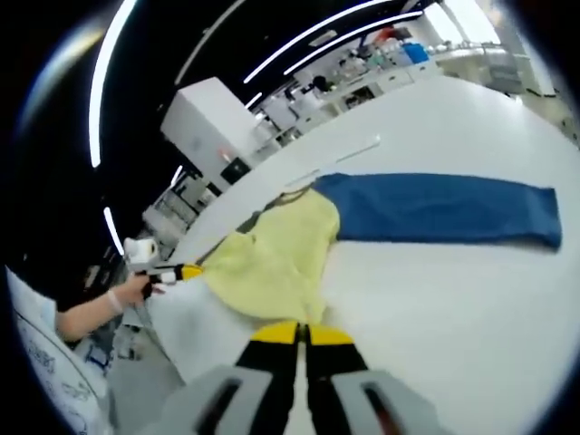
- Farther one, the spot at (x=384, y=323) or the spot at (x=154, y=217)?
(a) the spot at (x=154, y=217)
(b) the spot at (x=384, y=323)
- a
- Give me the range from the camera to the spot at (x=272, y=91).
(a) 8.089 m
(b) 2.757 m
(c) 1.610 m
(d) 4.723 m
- d
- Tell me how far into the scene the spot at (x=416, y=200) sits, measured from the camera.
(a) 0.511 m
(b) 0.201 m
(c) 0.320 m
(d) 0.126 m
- b
